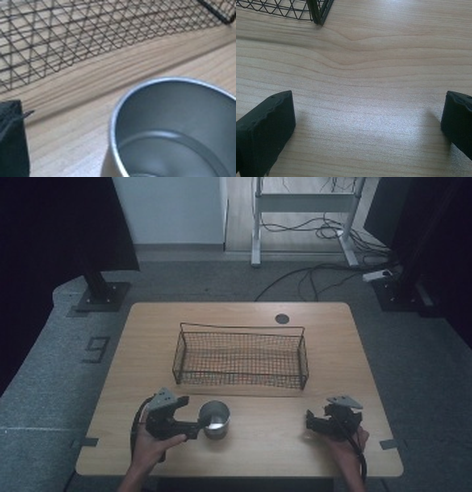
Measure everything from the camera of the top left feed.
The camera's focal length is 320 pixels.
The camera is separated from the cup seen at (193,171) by 18.9 cm.
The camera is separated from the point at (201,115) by 17.0 cm.
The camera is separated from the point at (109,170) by 12.6 cm.
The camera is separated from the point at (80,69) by 26.9 cm.
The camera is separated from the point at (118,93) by 26.0 cm.
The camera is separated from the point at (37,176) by 19.7 cm.
